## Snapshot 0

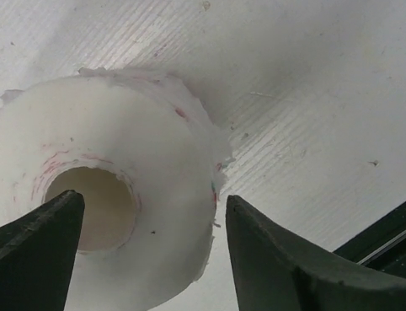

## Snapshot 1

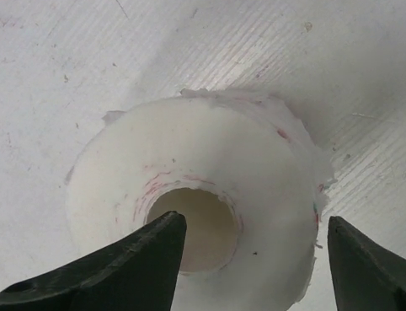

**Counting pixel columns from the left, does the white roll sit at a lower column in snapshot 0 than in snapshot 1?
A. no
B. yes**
B

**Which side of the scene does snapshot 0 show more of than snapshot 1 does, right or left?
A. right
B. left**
A

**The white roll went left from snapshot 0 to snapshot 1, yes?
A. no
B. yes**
A

